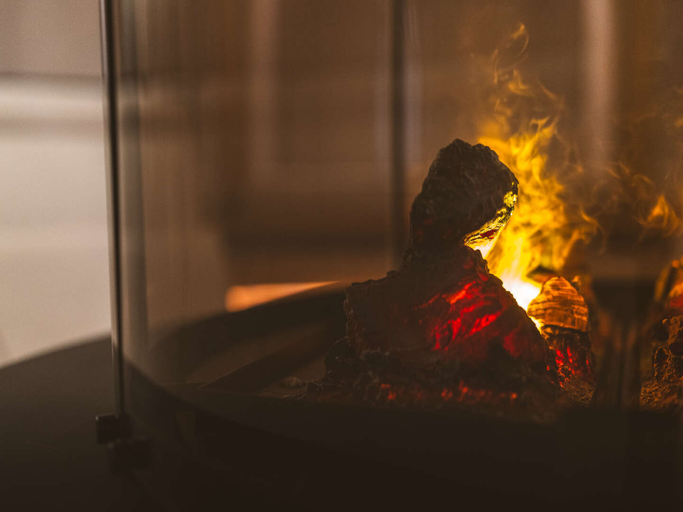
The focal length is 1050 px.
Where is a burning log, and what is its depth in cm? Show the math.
Pixel: (440, 312)
Edges: (346, 301), (532, 323)
Apparent span = sqrt((532 - 346)^2 + (323 - 301)^2) = 187 px
Actual span ≈ 13.2 cm
Depth = focal length * actual span / apparent span = 1050 * 13.2 / 187 = 74.1 cm
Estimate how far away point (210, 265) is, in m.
0.779
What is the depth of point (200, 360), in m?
0.762
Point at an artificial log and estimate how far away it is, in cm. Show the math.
Pixel: (447, 299)
Edges: (428, 400), (475, 146)
Apparent span = sqrt((475 - 428)^2 + (400 - 146)^2) = 258 px
Actual span ≈ 18.1 cm
Depth = focal length * actual span / apparent span = 1050 * 18.1 / 258 = 73.7 cm
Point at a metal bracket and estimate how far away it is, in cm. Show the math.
Pixel: (122, 443)
Edges: (97, 416), (143, 467)
Apparent span = sqrt((143 - 97)^2 + (467 - 416)^2) = 69 px
Actual span ≈ 5.0 cm
Depth = focal length * actual span / apparent span = 1050 * 5.0 / 69 = 76.1 cm
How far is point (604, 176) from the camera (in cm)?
91.0
